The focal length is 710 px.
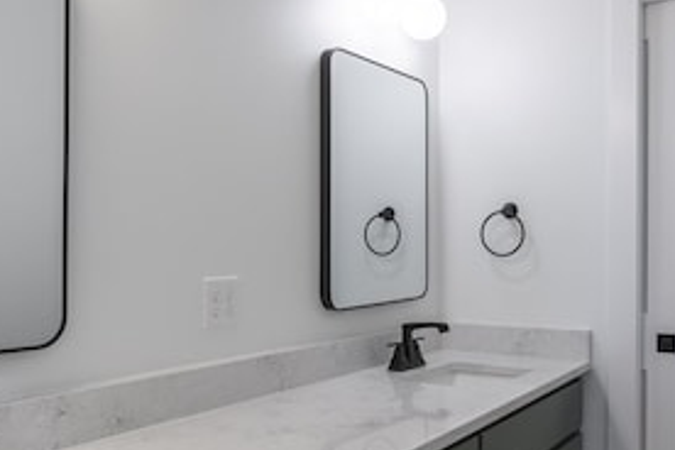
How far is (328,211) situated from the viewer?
6.58 feet

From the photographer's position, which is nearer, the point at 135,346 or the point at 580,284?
the point at 135,346

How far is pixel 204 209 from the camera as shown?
1663 millimetres

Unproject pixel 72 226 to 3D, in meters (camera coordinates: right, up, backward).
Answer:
(-0.50, -0.01, -1.39)

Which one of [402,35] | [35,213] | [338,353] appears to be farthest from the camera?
[402,35]

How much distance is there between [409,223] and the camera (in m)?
2.37

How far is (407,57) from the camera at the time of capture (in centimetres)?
244

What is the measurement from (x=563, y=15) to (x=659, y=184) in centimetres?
64

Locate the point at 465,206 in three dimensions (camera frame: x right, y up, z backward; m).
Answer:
(0.47, 0.06, -2.53)

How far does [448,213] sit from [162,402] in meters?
1.39

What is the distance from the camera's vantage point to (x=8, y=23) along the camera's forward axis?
4.23ft

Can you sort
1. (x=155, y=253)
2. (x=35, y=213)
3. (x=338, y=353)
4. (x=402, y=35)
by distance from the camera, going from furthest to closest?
(x=402, y=35) > (x=338, y=353) > (x=155, y=253) > (x=35, y=213)

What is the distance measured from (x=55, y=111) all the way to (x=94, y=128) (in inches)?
3.9

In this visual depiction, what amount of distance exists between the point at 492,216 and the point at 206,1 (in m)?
1.24

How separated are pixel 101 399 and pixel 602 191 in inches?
64.2

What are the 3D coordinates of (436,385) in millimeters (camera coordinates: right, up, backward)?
(281, -451, -1950)

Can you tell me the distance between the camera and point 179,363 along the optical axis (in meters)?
1.58

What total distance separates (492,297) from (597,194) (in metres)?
0.50

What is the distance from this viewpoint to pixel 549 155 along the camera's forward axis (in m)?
2.36

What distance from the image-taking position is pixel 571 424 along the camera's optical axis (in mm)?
2115

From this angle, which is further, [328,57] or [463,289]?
[463,289]

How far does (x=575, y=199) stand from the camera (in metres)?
2.30
